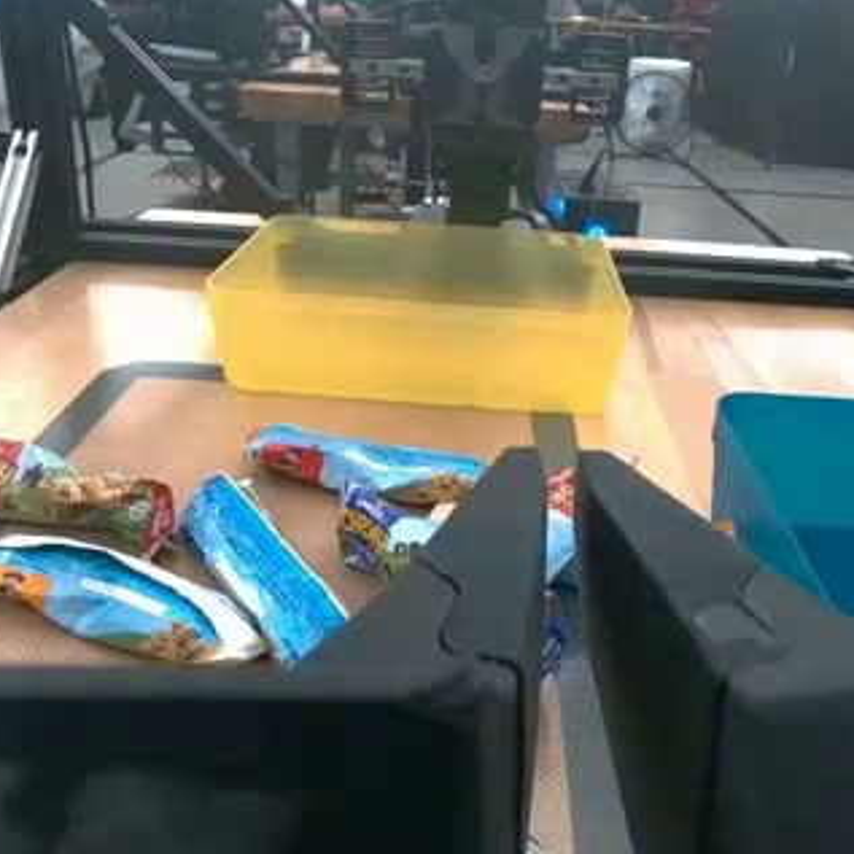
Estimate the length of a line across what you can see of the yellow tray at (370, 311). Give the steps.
True size ≈ 24.8 cm
Opposite edges: (210, 299), (626, 328)
Size in the image = sqrt((626 - 210)^2 + (328 - 299)^2) = 417 px
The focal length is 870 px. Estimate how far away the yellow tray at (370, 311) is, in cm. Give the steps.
Depth = focal length * true size / size in the image = 870 * 24.8 / 417 = 51.7 cm
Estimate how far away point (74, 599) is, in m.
0.330
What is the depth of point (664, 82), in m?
5.363
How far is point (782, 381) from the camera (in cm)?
60.3
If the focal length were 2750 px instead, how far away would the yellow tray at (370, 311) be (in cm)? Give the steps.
Depth = focal length * true size / size in the image = 2750 * 24.8 / 417 = 163.5 cm
